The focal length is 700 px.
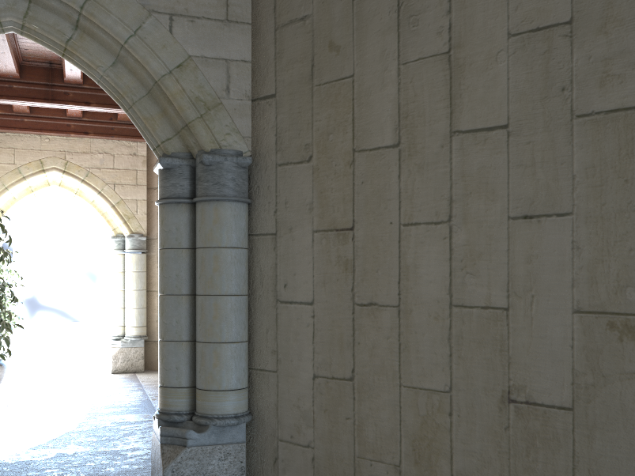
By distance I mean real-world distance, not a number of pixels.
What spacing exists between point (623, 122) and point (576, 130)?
6.2 inches

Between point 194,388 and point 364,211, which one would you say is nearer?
point 364,211

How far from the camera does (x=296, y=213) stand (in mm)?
3384

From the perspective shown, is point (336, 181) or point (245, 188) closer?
point (336, 181)

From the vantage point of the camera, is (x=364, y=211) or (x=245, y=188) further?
(x=245, y=188)

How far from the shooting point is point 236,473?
336cm

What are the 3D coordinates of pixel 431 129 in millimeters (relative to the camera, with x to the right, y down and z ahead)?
(462, -439, 2879)

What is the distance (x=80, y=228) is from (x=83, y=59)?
750 centimetres

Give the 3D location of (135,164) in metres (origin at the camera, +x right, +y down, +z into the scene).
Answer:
(-2.31, -0.93, 9.04)

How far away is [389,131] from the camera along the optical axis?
3025 millimetres

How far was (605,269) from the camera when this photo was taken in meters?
2.36

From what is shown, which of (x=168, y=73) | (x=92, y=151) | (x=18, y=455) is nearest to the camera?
(x=168, y=73)

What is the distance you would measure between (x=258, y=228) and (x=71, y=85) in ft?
15.0

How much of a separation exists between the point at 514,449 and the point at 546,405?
219 mm

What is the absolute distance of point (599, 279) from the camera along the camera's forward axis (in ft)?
7.78

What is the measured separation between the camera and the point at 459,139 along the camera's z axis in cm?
279

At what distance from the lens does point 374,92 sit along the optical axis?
3095 mm

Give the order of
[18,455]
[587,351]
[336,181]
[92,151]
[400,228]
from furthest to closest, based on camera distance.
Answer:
[92,151] → [18,455] → [336,181] → [400,228] → [587,351]

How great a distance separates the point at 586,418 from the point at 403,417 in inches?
30.8

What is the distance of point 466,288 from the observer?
272cm

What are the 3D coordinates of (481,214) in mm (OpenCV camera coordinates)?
(632, -89, 2696)

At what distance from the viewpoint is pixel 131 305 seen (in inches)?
350

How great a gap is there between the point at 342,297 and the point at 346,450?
688mm
